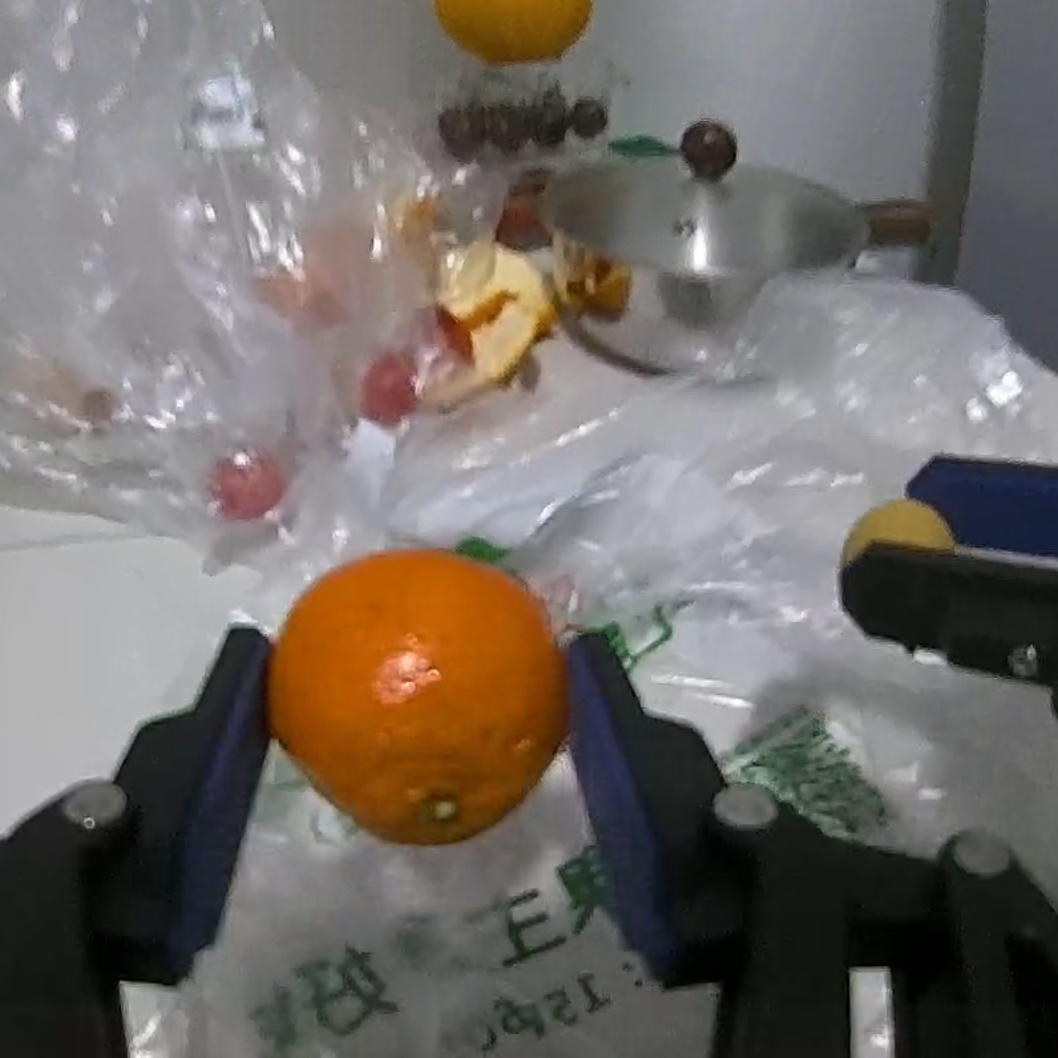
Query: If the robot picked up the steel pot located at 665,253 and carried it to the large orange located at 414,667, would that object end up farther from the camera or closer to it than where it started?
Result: closer
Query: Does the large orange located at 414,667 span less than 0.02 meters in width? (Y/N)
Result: N.
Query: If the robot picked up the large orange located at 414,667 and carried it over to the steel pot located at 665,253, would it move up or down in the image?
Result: up
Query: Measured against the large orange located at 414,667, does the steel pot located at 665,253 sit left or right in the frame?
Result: right
